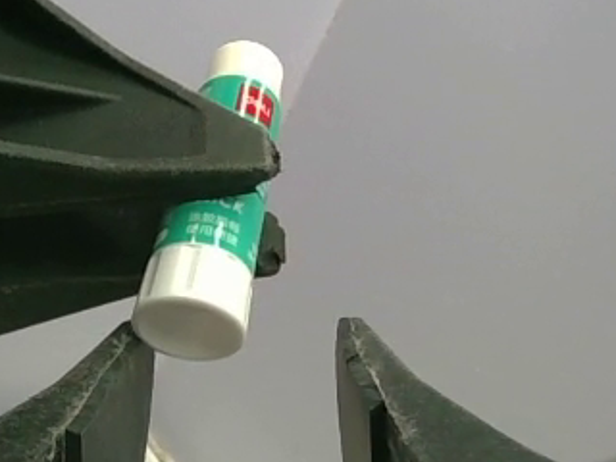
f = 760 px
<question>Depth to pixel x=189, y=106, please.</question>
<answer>Somewhere near 14.5 cm.</answer>
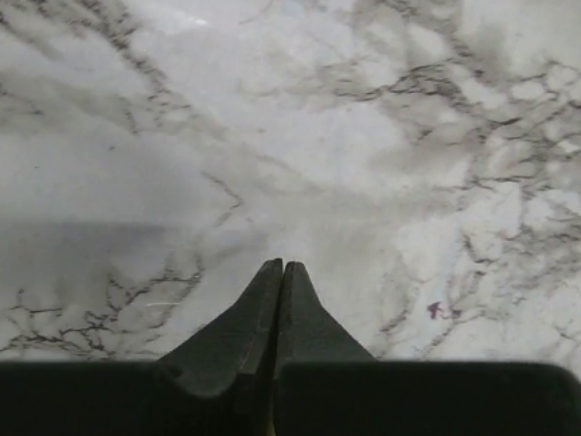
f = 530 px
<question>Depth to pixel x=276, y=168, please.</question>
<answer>Somewhere near 18.3 cm.</answer>
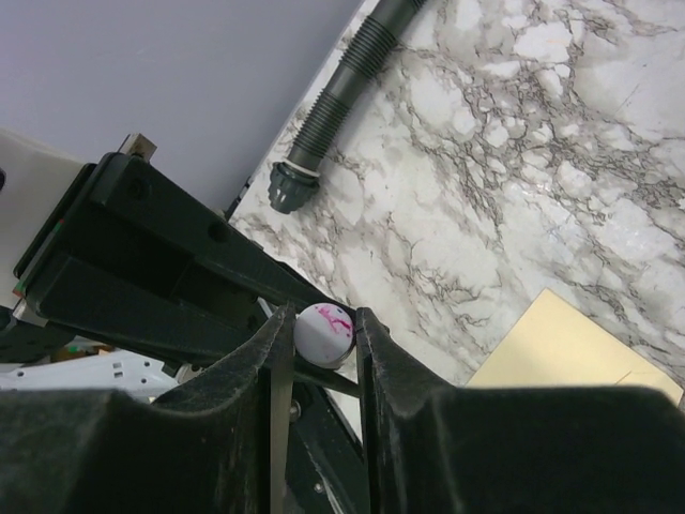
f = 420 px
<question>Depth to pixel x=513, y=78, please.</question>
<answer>Somewhere near 43.0 cm.</answer>
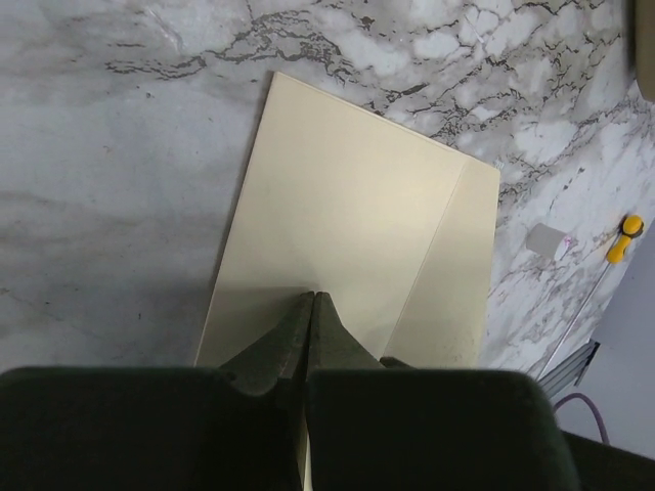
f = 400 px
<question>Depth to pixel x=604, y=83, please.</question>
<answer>Somewhere near 24.7 cm.</answer>
